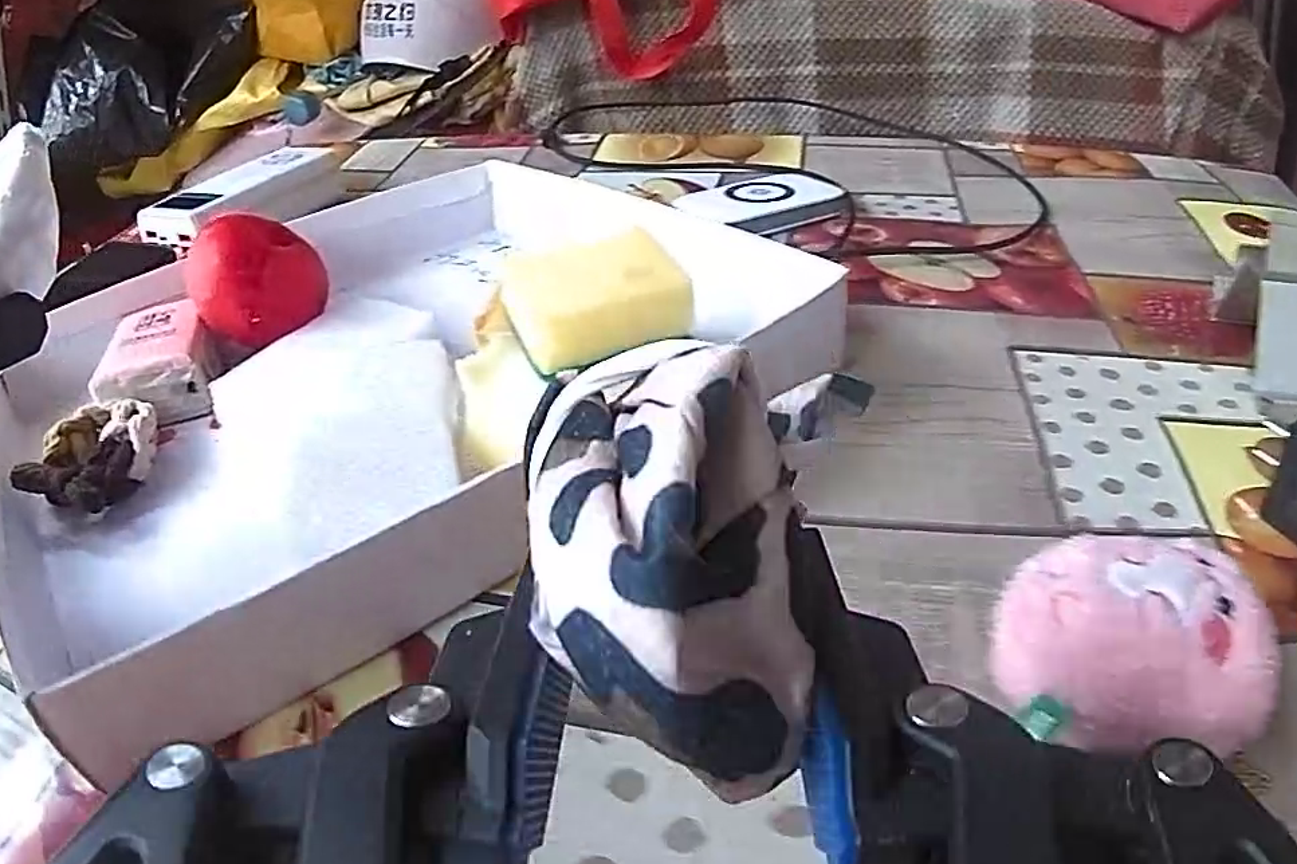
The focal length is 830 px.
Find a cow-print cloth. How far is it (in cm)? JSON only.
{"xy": [660, 483], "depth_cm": 8.0}
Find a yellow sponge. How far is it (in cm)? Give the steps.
Pixel: (578, 302)
Endpoints: (509, 320), (686, 274)
Span in the image = √((686 - 509)² + (320 - 274)²) = 183 px
True span ≈ 6.0 cm
Distance from the camera = focal length × true span / span in the image = 830 × 6.0 / 183 = 27.2 cm
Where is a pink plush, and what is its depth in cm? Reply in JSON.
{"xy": [1144, 635], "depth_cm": 14.5}
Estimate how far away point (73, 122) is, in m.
0.83
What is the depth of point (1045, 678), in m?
0.15
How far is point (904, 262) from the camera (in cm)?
41.3
